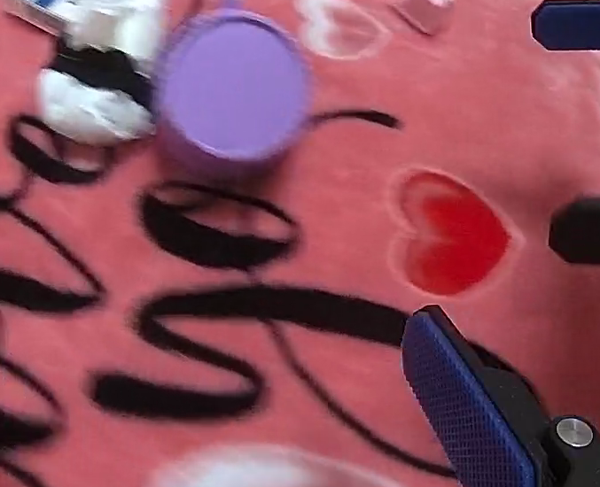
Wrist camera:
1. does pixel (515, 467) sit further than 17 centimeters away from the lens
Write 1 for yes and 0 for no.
0
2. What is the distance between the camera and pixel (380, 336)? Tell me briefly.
Close to 20.4 centimeters.
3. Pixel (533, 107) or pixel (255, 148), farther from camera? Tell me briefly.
Farther: pixel (533, 107)
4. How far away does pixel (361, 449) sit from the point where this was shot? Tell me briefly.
18.3 centimeters or so.
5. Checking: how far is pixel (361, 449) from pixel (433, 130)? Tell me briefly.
roughly 14.5 centimeters
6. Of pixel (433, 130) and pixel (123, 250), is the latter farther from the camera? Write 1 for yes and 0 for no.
0
